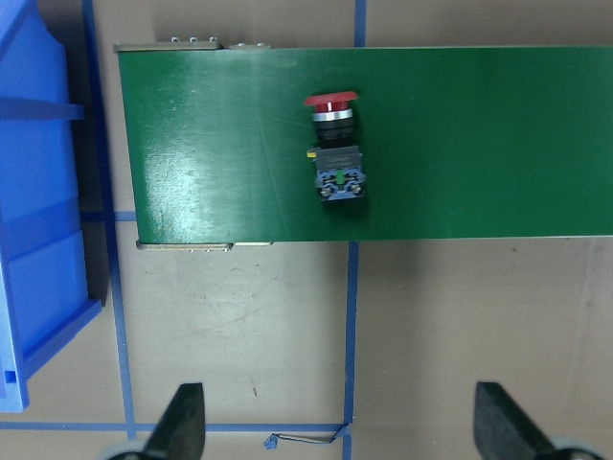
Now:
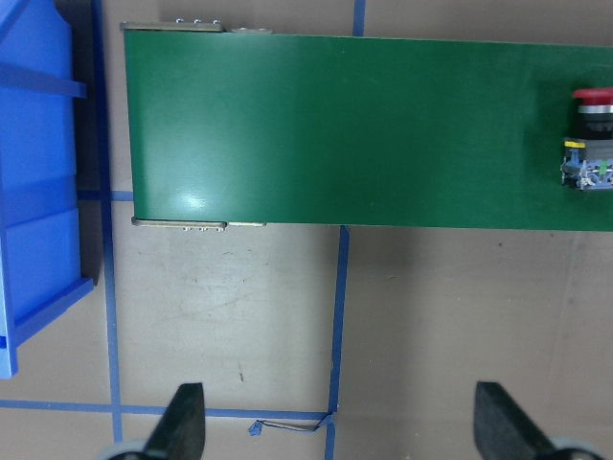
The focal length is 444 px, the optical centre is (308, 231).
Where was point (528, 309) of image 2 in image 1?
[544, 313]
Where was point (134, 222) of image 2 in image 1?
[139, 246]
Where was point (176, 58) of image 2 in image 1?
[173, 79]
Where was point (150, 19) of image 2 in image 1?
[145, 39]
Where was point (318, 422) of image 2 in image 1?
[334, 433]
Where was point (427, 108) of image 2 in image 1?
[434, 118]
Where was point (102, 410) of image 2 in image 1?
[116, 429]
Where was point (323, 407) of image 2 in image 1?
[338, 419]
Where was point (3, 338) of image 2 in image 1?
[12, 373]
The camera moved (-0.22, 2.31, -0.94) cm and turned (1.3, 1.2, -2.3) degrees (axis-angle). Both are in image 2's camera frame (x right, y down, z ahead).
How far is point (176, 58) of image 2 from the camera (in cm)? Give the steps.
Same point in image 1: (173, 79)
Lens distortion: small
With the camera's turn undone = (173, 79) rotated by (-1.3, -1.2, 2.3) degrees = (170, 84)
Disparity in y = 84 − 58 = 26 px
Pixels from centre = 84 − 231 = -147 px
Depth = (focal length × move down − pixels from centre × move ahead) ÷ disparity = (444 × 2.31 − (-147) × (-0.94)) ÷ 26 = (1025.64 − 138.18) ÷ 26 = 887.46 ÷ 26 = 34.1 cm
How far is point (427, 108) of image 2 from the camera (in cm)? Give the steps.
Same point in image 1: (434, 118)
Lens distortion: small
With the camera's turn undone = (434, 118) rotated by (-1.3, -1.2, 2.3) degrees = (428, 134)
Disparity in y = 134 − 108 = 26 px
Pixels from centre = 134 − 231 = -97 px
Depth = (focal length × move down − pixels from centre × move ahead) ÷ disparity = (444 × 2.31 − (-97) × (-0.94)) ÷ 26 = (1025.64 − 91.18) ÷ 26 = 934.46 ÷ 26 = 35.9 cm
